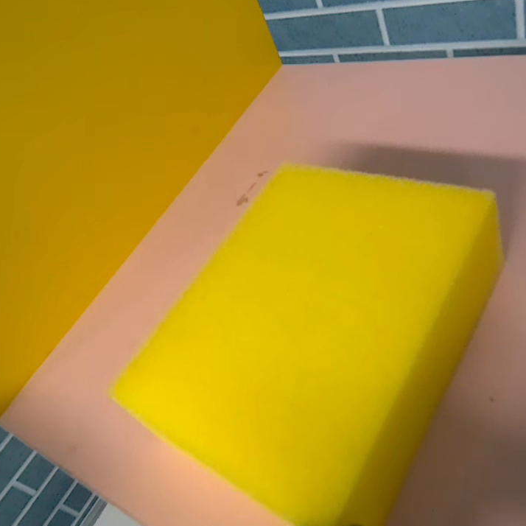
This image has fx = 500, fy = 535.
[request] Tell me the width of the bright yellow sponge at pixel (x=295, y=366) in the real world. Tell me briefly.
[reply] Around 69 mm, I'd say.
